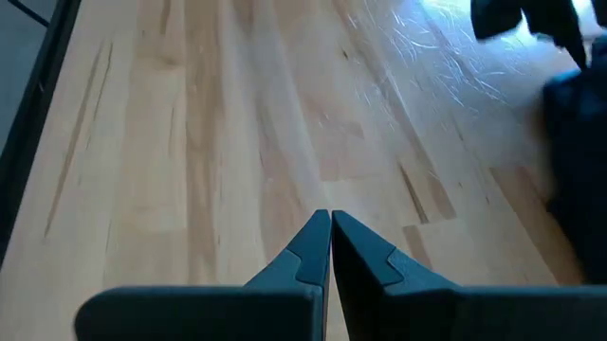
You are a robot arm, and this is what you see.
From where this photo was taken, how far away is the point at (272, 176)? Roughly 21 centimeters from the viewpoint.
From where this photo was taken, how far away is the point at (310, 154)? Roughly 22 centimeters from the viewpoint.
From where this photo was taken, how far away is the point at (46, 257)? Roughly 17 centimeters from the viewpoint.
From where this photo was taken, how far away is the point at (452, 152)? Roughly 24 centimeters from the viewpoint.
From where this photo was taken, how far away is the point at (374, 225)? Roughly 20 centimeters from the viewpoint.
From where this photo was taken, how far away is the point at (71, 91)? Roughly 23 centimeters from the viewpoint.
